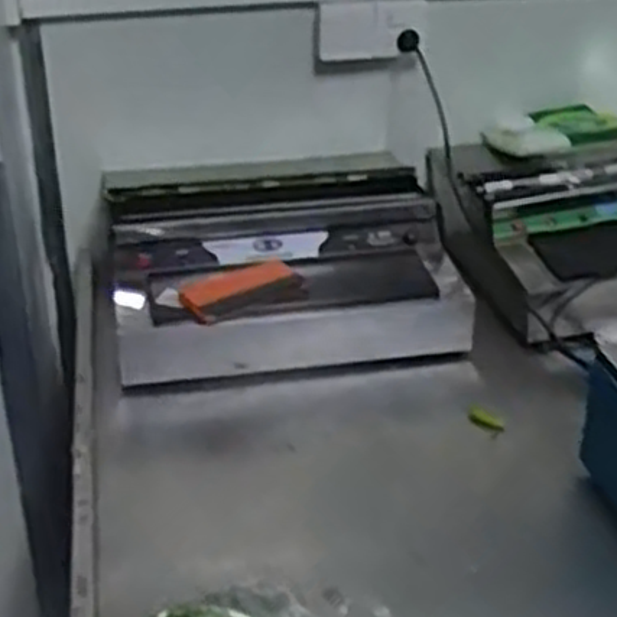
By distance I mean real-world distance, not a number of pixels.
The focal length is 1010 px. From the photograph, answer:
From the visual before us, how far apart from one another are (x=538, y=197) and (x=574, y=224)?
0.224ft

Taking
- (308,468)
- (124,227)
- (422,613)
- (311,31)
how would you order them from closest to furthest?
1. (422,613)
2. (308,468)
3. (124,227)
4. (311,31)

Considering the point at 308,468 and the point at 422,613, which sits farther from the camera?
the point at 308,468

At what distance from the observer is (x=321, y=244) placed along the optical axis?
1477 millimetres

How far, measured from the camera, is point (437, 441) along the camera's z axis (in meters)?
1.256

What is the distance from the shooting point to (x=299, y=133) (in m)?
1.671

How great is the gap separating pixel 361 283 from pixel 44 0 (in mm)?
624

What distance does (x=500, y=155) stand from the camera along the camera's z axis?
5.397 ft

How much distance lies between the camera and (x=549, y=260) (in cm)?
152.6

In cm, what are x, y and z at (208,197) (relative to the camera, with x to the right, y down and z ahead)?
(-14.9, -16.6, 149.7)

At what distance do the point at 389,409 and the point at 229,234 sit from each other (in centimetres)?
35.8

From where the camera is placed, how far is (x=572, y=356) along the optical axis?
1456 millimetres

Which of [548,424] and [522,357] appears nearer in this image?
[548,424]

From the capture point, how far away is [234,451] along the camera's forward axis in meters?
1.265

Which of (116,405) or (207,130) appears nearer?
(116,405)

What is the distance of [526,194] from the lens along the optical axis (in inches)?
60.57

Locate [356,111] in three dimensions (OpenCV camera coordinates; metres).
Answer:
(0.079, -0.327, 1.671)

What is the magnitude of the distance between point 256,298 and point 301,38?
0.477m

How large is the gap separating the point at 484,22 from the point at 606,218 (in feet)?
1.279

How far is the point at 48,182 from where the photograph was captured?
166.5cm

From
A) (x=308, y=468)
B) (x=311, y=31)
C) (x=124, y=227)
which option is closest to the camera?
(x=308, y=468)

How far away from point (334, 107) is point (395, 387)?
1.780 ft

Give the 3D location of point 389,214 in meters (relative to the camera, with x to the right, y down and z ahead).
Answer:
(0.120, -0.140, 1.503)
